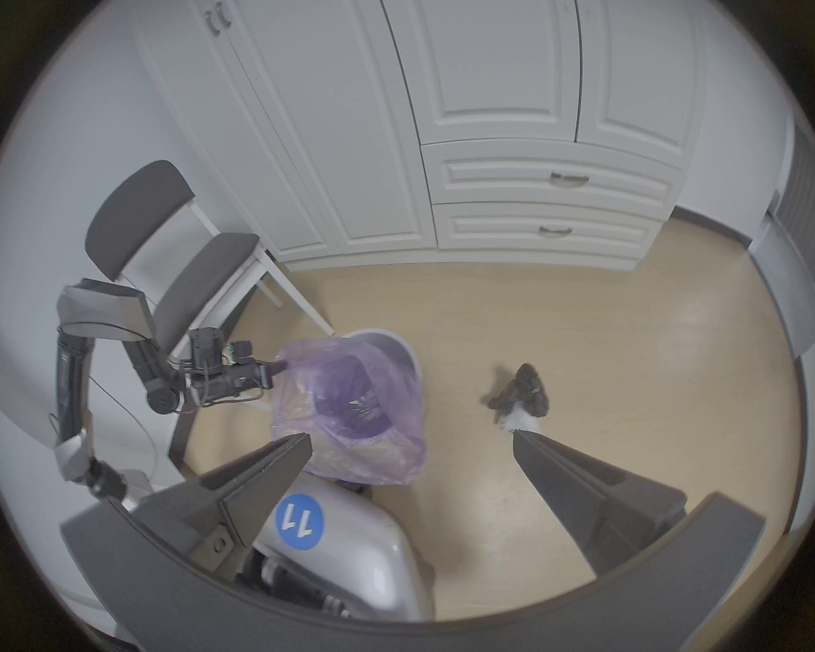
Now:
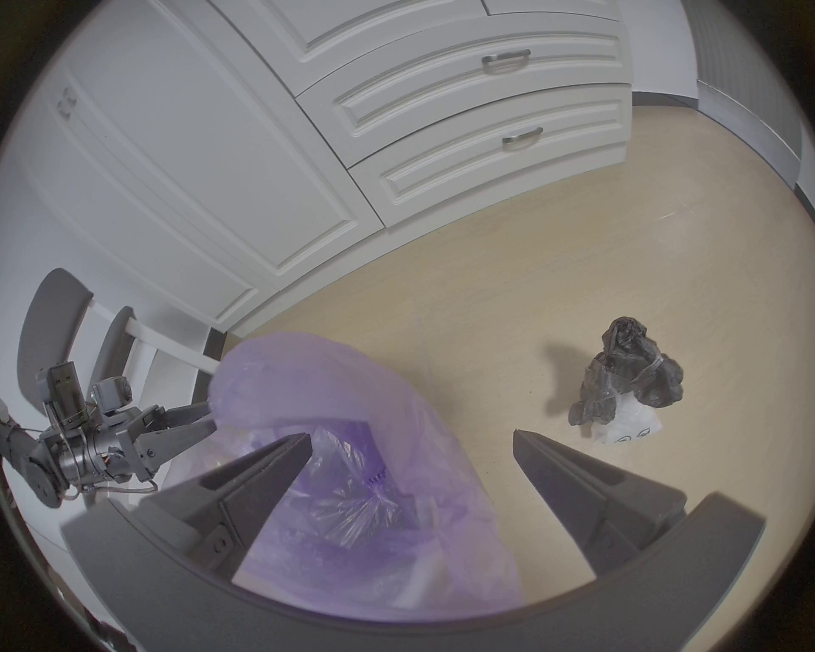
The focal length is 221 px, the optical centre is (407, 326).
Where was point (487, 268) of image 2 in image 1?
[489, 306]
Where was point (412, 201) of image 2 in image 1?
[463, 240]
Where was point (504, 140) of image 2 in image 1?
[541, 228]
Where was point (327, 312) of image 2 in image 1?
[373, 284]
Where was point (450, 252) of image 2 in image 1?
[471, 284]
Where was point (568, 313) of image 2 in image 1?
[520, 354]
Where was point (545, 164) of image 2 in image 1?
[564, 252]
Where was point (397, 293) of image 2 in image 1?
[426, 295]
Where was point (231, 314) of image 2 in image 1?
[295, 252]
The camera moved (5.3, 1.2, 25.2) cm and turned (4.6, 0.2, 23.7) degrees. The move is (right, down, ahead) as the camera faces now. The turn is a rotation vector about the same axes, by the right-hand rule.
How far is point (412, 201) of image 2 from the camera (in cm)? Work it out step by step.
Same point in image 1: (463, 240)
Lens distortion: too large to triangulate
Estimated depth ≈ 49.6 cm
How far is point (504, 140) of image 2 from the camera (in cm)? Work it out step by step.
Same point in image 1: (541, 228)
Lens distortion: too large to triangulate
Estimated depth ≈ 38.1 cm
